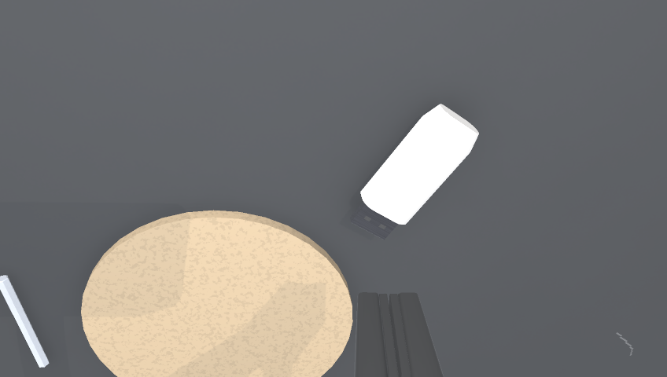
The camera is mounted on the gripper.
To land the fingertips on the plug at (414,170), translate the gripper 11 mm right, 23 mm up and 40 mm forward.
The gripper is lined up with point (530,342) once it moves 70 mm right and 69 mm down.
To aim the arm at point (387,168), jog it 3 mm right and 23 mm up.
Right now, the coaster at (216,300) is 77 mm from the gripper tips.
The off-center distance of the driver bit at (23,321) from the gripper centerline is 124 mm left.
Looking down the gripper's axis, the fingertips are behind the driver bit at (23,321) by 39 mm.
